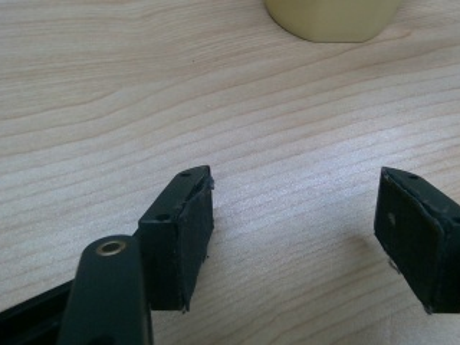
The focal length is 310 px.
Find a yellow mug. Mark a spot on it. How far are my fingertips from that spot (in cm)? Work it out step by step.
Where the fingertips would meet: pixel (292, 190), depth ≈ 11.2 cm
Yellow mug: pixel (322, 20), depth ≈ 14.9 cm
Forward = object depth - fingertip depth = 14.9 - 11.2 = 3.7 cm
Right of the fingertips ≈ 1.8 cm
Down from the fingertips ≈ -7.9 cm
Distance = √(forward² + right² + down²) = √(3.7² + 1.8² + (-7.9)²) = 8.9 cm
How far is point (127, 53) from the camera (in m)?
0.14
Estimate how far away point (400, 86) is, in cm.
15.0
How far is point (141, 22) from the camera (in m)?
0.16
